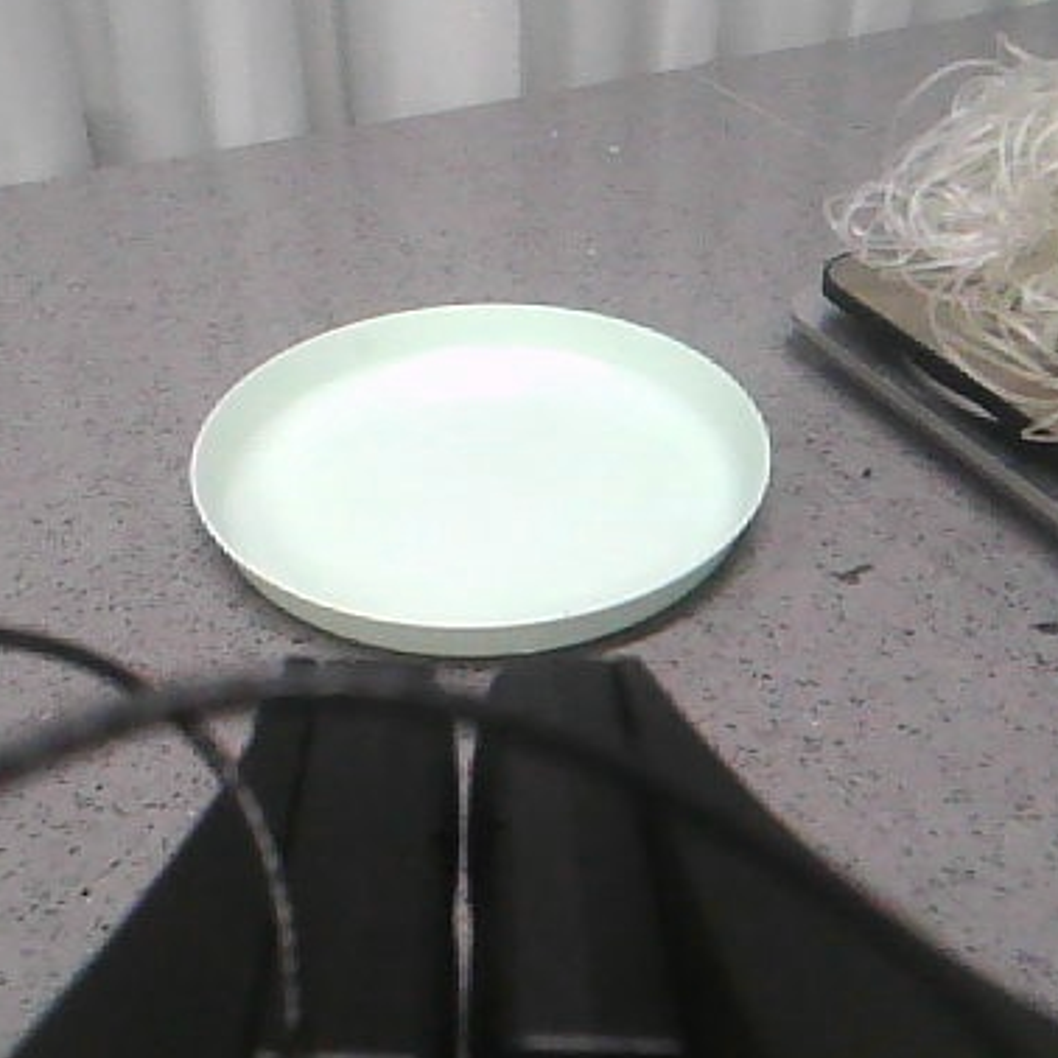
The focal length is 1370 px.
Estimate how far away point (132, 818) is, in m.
0.342
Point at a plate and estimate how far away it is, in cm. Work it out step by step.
Location: (440, 482)
Endpoints: (191, 481), (765, 481)
Apparent size = 765 - 191 = 574 px
Physical size ≈ 17.8 cm
Depth = focal length * physical size / apparent size = 1370 * 17.8 / 574 = 42.5 cm
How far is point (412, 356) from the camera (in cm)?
51.1
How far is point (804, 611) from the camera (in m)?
0.393
